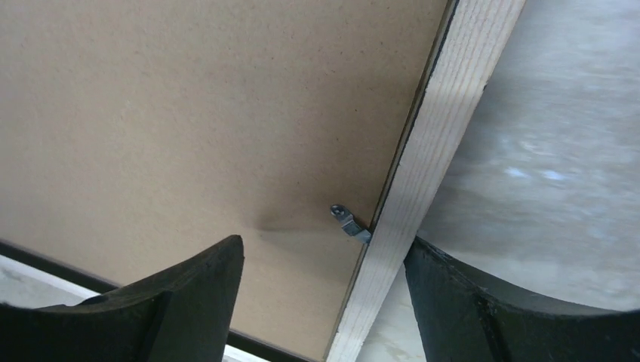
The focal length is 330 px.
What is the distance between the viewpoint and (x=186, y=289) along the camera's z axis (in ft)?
0.29

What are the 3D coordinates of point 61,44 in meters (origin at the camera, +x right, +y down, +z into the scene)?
(-0.116, -0.062, 0.142)

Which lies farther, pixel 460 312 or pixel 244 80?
pixel 244 80

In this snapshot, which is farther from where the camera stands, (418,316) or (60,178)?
(60,178)

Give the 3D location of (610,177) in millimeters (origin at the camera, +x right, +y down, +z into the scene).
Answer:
(98, -3, 111)

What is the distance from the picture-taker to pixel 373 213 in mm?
142

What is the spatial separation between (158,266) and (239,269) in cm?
9.8

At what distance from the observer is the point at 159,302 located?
75 mm

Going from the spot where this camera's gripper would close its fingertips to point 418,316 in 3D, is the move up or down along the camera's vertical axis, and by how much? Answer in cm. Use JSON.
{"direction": "down", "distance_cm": 2.4}

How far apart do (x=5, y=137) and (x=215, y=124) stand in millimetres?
142

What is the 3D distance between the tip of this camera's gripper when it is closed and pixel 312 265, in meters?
0.03

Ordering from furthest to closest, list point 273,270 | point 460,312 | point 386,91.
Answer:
point 273,270, point 386,91, point 460,312

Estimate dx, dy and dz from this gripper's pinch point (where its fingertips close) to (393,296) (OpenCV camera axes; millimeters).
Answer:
(38, 33, 26)

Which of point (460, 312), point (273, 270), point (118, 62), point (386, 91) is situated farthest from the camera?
point (273, 270)

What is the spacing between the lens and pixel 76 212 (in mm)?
203

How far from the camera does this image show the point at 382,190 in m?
0.13

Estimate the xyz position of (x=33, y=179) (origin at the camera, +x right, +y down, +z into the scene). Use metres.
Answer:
(-0.179, -0.004, 0.198)

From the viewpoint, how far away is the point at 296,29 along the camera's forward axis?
0.365ft

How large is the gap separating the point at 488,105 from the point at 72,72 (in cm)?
17.7

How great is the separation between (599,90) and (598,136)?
0.02m

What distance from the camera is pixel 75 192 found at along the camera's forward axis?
194mm

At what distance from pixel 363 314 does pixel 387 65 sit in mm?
115

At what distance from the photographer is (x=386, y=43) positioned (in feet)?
0.35

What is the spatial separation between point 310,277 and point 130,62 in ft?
0.43

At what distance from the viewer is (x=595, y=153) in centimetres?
10.8

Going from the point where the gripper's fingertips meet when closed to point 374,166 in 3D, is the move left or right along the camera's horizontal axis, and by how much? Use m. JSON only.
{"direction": "right", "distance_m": 0.021}

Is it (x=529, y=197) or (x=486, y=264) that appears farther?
(x=486, y=264)
